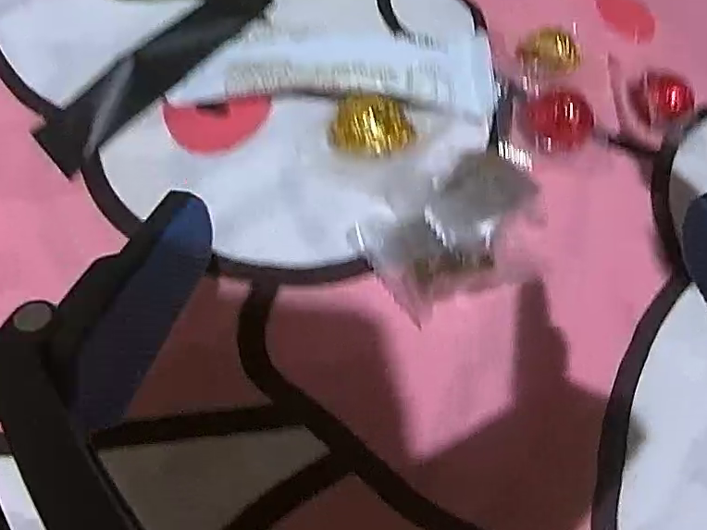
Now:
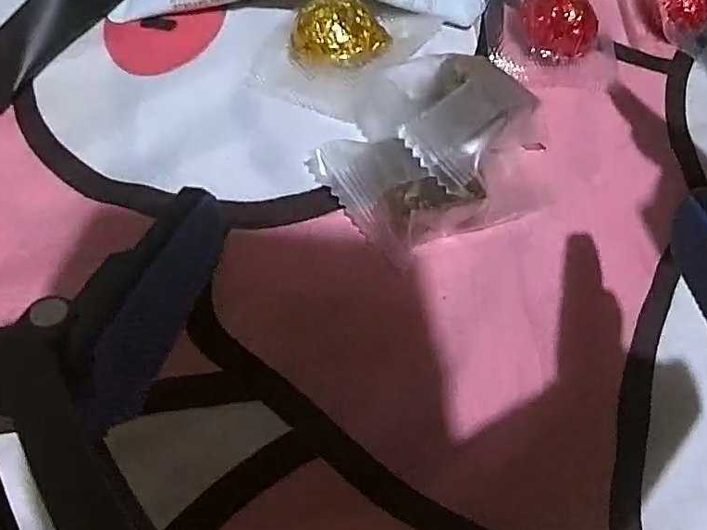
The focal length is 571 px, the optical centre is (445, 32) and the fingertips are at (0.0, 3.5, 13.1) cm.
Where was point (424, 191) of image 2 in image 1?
[443, 261]
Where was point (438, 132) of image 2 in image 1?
[455, 213]
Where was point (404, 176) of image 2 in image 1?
[428, 249]
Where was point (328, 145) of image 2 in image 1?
[365, 222]
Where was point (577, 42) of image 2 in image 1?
[575, 134]
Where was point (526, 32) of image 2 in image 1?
[531, 125]
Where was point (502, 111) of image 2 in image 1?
[510, 196]
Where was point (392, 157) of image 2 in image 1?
[418, 233]
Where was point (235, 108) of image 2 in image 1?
[283, 187]
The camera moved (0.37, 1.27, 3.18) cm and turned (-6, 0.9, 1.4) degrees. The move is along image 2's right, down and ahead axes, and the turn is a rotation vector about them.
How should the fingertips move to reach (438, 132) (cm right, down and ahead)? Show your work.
In image 1: (455, 213)
Lens distortion: too large to triangulate
Estimated depth ≈ 13.8 cm
Right of the camera = (x − centre x) × depth / focal length = (438 − 445) × 13.8 / 571 = -0.2 cm
Down from the camera = (y − centre y) × depth / focal length = (132 − 32) × 13.8 / 571 = 2.4 cm
Offset = (right, down, depth) − fingertips = (-0.2, 2.4, 13.8) − (0.0, 3.5, 13.1) = (-0.2, -1.1, 0.7) cm
Between the fingers? maybe
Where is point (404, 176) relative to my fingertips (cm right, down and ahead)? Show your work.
In image 1: (428, 249)
Lens distortion: small
With the camera's turn undone = (428, 249) rotated by (6, -0.9, -1.4) degrees = (424, 183)
Shift in x = 424 − 404 = 20 px
Pixels from centre = 424 − 445 = -21 px
Depth = (focal length × move right − pixels from centre × move ahead) / shift = (571 × 0.37 − (-21) × 3.18) / 20 = (211.27 − (-66.78)) / 20 = 278.05 / 20 = 13.9 cm
Right of the camera = (x − centre x) × depth / focal length = (404 − 445) × 13.9 / 571 = -1.0 cm
Down from the camera = (y − centre y) × depth / focal length = (176 − 32) × 13.9 / 571 = 3.5 cm
Offset = (right, down, depth) − fingertips = (-1.0, 3.5, 13.9) − (0.0, 3.5, 13.1) = (-1.0, 0.0, 0.8) cm
Between the fingers? maybe
